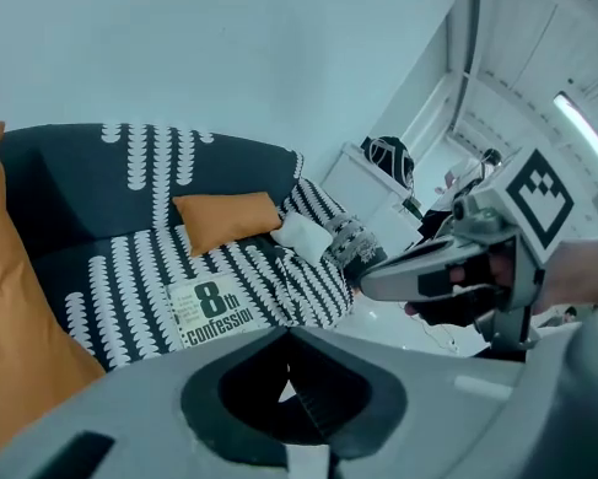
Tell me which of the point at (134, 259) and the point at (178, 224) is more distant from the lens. the point at (178, 224)
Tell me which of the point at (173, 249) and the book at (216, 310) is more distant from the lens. the point at (173, 249)
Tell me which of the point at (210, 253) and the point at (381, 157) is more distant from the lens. the point at (381, 157)
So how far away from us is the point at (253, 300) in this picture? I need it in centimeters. about 49.5 centimetres
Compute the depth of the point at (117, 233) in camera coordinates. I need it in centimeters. about 39.0 centimetres
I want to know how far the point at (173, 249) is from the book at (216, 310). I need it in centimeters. about 23.9 centimetres
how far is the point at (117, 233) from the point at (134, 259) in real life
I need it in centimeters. about 10.0 centimetres
